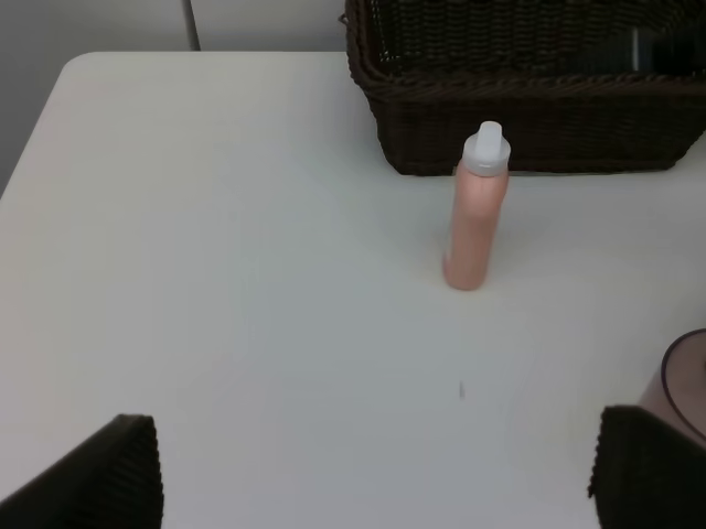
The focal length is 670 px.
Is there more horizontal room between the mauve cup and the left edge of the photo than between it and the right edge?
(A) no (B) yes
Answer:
(B) yes
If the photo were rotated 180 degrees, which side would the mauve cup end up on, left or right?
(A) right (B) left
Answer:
(B) left
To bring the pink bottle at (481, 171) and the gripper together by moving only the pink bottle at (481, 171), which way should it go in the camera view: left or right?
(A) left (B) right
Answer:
(A) left
